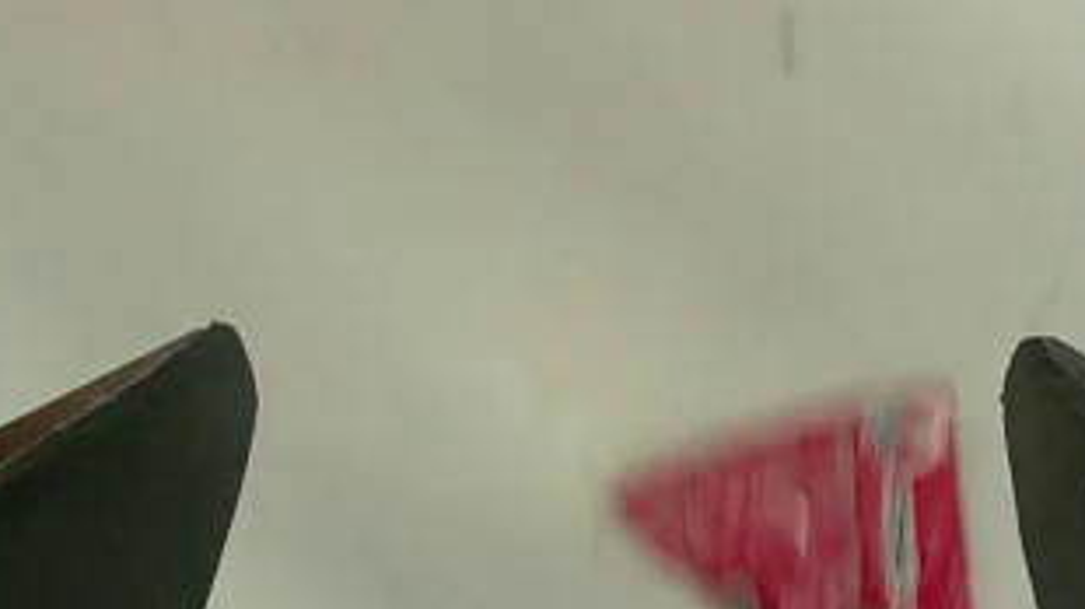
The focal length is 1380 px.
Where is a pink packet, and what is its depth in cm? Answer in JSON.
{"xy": [817, 523], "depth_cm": 36.5}
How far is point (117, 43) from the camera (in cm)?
39.2
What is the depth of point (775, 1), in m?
0.416
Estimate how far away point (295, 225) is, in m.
0.387
